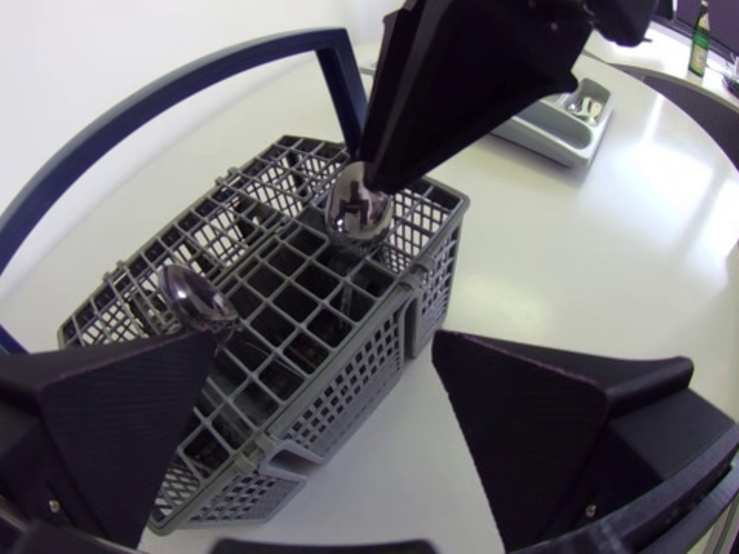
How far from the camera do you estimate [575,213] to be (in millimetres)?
321

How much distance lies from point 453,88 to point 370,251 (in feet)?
0.27

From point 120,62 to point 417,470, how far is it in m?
0.65

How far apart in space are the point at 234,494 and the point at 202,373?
0.07 metres

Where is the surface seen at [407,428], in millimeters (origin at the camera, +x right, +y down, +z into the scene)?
(28, 104, 223)

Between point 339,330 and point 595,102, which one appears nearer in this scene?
point 339,330

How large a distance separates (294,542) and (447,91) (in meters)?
0.26

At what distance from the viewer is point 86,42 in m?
0.30

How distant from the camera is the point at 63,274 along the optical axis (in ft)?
1.15

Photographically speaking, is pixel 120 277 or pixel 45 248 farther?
pixel 45 248

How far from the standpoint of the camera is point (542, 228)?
314 mm

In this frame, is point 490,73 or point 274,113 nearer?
point 490,73

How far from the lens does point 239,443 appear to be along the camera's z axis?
11.5cm

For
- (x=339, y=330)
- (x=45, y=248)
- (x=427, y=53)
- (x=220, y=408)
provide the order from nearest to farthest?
(x=427, y=53)
(x=220, y=408)
(x=339, y=330)
(x=45, y=248)

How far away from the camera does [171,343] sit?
0.08 m

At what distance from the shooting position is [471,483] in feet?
0.64

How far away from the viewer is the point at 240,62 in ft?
0.34

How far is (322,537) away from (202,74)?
25.7cm

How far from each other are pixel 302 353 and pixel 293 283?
33mm

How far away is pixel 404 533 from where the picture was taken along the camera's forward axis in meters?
0.18

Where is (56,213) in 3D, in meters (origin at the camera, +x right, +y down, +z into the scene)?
(-0.500, -0.095, 0.387)

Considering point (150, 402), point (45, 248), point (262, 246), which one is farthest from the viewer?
point (45, 248)

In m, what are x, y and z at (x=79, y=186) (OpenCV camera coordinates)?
(-0.467, -0.140, 0.408)
